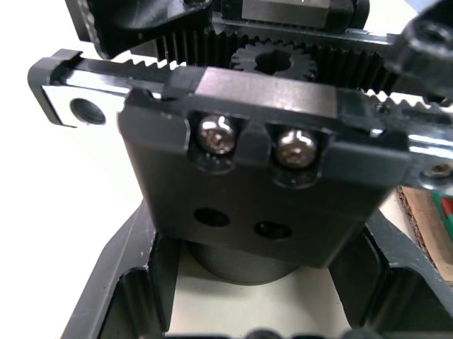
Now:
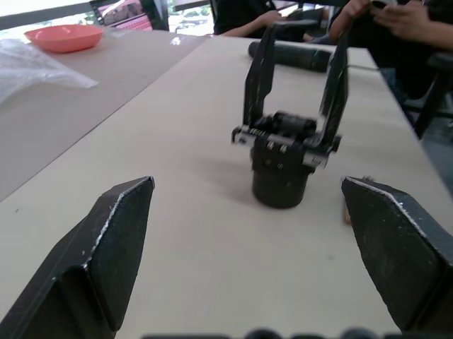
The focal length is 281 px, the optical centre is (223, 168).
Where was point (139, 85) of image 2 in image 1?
out of view
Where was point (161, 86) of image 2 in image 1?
out of view
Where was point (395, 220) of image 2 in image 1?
on the gripper
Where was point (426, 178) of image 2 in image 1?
out of view
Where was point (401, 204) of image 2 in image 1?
on the gripper
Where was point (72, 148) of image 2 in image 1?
out of view
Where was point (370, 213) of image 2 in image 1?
on the gripper
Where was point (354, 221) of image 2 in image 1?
on the gripper
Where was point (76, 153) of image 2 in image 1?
out of view
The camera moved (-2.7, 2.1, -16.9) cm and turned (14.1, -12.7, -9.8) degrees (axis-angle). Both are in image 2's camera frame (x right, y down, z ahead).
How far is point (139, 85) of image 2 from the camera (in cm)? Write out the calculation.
Match in image 1: out of view, so can't triangulate
Depth by eye: about 45.3 cm
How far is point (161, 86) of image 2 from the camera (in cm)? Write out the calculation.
Match in image 1: out of view, so can't triangulate
Depth by eye: about 44.9 cm
